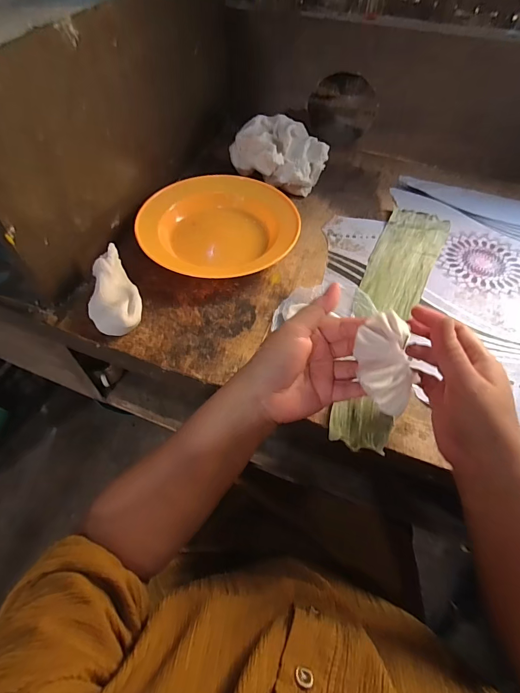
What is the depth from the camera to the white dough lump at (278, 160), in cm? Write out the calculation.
Edge pixels: (237, 133), (324, 168)
Real size parallel to the image plane ≈ 15.5 cm
Size in the image = √((324 - 237)² + (168 - 133)²) = 94 px
Focal length ≈ 360 px
Distance = focal length · real size / size in the image = 360 · 15.5 / 94 = 59.4 cm
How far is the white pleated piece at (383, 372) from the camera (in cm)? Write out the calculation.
Edge pixels: (382, 312), (394, 419)
Real size parallel to the image plane ≈ 8.1 cm
Size in the image = √((394 - 382)² + (419 - 312)²) = 108 px
Distance = focal length · real size / size in the image = 360 · 8.1 / 108 = 27.0 cm
